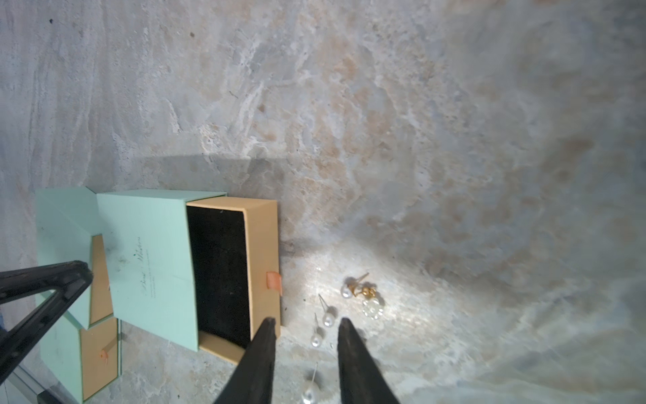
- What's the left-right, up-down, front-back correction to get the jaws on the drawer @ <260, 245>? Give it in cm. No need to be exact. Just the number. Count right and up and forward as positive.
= (-3, +1, +4)
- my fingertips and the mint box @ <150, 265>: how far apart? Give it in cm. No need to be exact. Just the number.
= 12
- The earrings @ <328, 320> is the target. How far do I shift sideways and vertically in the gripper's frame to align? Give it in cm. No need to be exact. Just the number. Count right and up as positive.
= (+1, -3)
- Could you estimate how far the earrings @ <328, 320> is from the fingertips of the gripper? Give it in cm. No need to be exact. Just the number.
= 5
